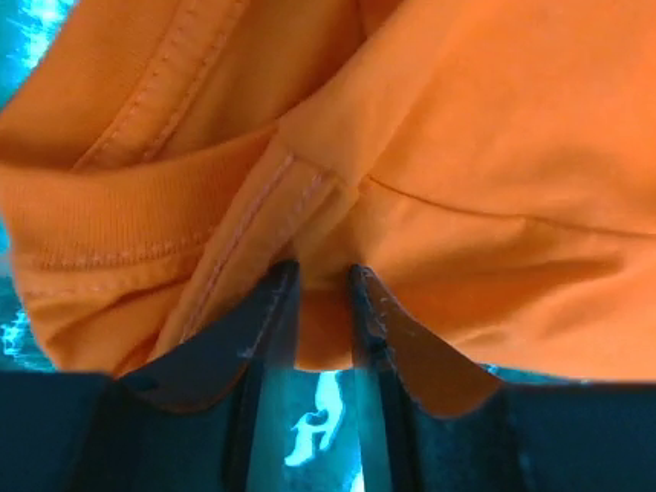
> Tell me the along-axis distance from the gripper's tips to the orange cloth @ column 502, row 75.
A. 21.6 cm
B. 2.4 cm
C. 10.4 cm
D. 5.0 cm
B.
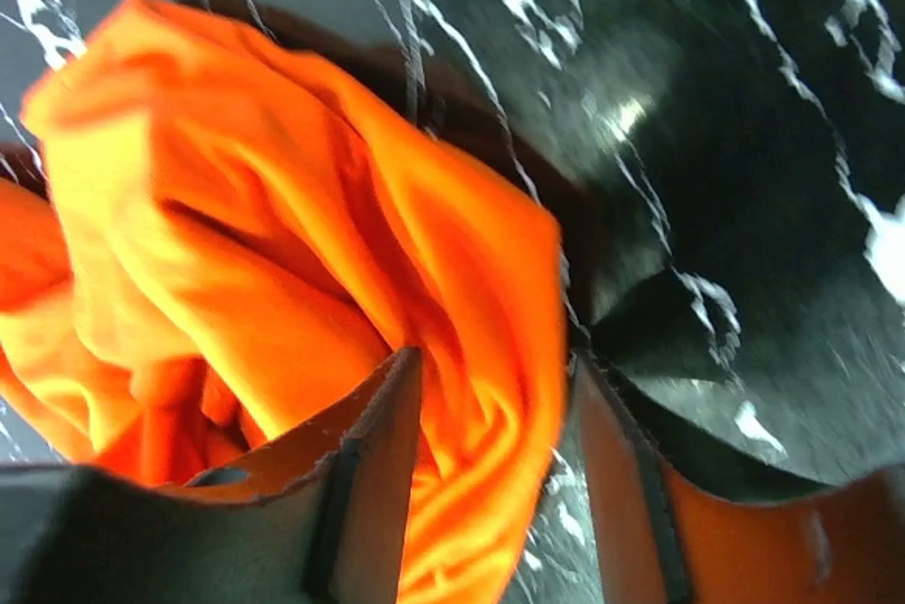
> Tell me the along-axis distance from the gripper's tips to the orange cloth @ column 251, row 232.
1.1 cm
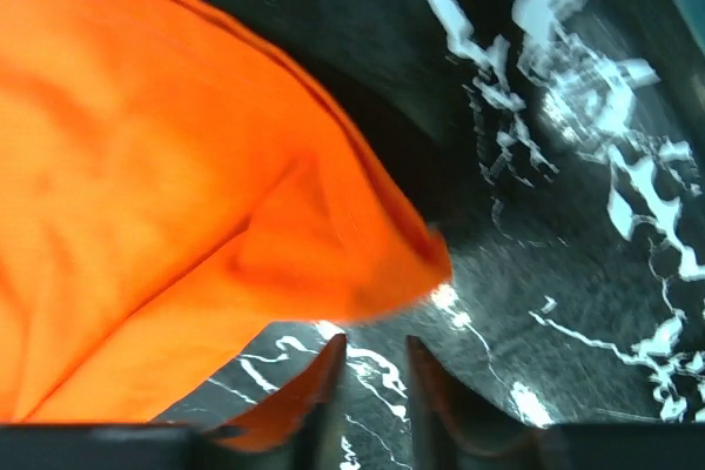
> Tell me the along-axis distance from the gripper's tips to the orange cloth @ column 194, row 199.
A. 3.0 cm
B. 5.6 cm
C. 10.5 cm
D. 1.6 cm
B.
